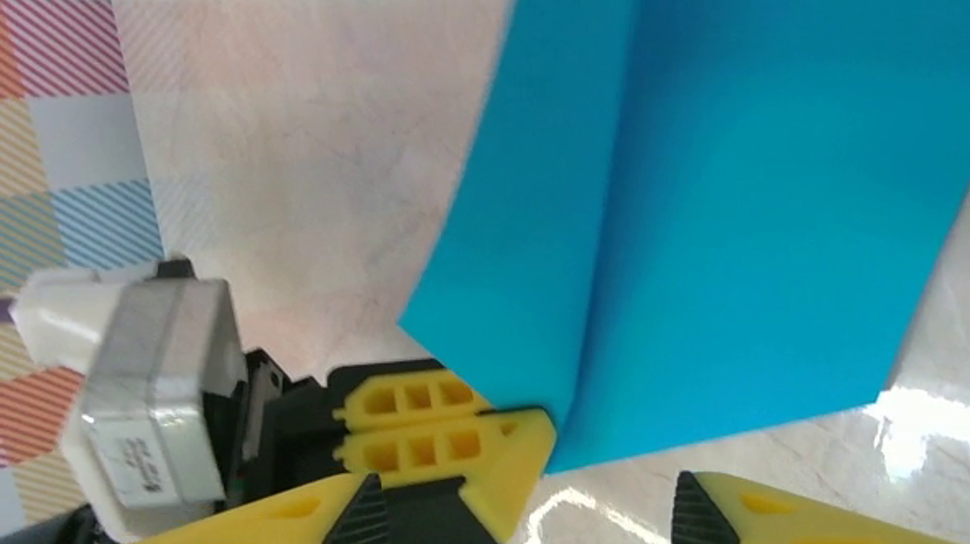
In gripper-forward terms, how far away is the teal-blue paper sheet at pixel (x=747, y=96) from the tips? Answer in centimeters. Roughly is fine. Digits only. 8
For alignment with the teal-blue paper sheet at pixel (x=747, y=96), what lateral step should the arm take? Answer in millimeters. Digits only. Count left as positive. -51
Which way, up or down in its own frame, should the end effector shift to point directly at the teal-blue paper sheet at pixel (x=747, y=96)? up
